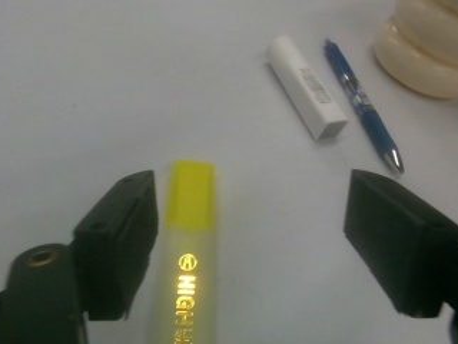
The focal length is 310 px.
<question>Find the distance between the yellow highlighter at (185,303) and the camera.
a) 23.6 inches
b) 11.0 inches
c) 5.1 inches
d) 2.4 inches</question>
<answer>c</answer>
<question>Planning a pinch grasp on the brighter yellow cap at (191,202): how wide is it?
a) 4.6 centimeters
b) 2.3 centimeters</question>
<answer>b</answer>
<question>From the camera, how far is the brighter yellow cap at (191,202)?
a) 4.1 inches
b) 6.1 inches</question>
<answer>b</answer>
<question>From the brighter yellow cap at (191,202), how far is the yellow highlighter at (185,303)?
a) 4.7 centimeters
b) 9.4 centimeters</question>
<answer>a</answer>
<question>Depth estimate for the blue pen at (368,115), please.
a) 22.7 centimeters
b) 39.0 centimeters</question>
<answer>a</answer>
